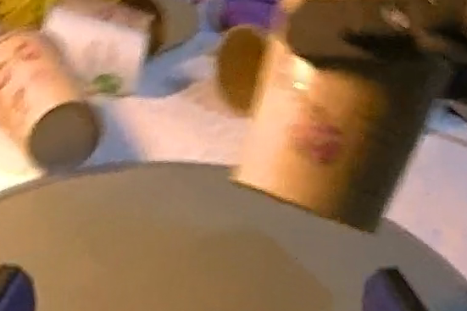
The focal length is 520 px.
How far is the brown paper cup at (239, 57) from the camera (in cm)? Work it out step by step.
Real size ≈ 7.2 cm
Opposite edges: (228, 106), (247, 24)
Size in the image = √((247 − 228)² + (106 − 24)²) = 84 px
Distance from the camera = focal length × real size ÷ size in the image = 520 × 7.2 ÷ 84 = 44.6 cm
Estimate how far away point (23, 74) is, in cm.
31.4
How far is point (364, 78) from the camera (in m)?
0.147
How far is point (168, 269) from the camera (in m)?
0.254
